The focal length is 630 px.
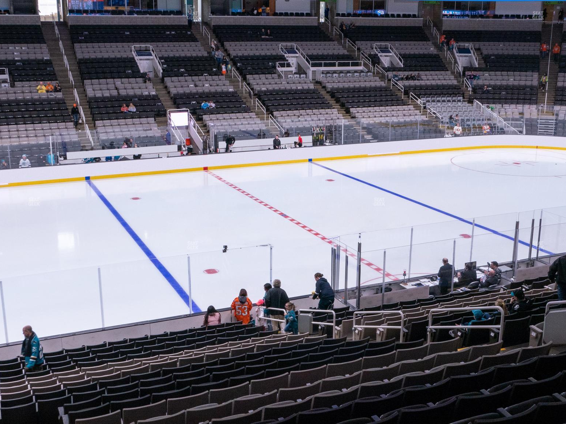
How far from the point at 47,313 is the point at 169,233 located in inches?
253

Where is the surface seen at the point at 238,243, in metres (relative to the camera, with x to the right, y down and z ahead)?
(-1.06, 0.74, 14.96)

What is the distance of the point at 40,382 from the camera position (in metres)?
6.89

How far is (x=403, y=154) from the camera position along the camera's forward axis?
28.2 meters

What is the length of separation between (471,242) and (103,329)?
6640 millimetres

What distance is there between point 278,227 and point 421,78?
71.4 ft

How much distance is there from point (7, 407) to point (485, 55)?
123 feet

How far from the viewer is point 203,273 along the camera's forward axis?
10.8m

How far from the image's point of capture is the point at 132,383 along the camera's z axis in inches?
248

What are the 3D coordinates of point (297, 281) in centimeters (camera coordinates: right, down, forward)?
(29, 135, 1236)

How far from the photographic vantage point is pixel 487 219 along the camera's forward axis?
12593 millimetres

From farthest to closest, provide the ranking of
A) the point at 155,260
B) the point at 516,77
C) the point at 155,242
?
the point at 516,77, the point at 155,242, the point at 155,260

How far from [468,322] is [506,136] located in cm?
2359

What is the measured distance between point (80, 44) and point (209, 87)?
300 inches

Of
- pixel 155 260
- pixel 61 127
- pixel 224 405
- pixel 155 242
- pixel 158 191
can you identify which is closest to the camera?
pixel 224 405

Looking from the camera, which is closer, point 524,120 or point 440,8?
point 524,120

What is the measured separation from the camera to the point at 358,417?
176 inches

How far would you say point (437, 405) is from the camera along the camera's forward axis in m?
4.21

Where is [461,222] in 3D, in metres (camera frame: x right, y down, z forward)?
(3.89, 0.22, 13.87)

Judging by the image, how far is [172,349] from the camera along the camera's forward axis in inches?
336

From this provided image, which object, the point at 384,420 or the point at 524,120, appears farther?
the point at 524,120

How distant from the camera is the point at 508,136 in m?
29.2

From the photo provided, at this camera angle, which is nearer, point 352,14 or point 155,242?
point 155,242
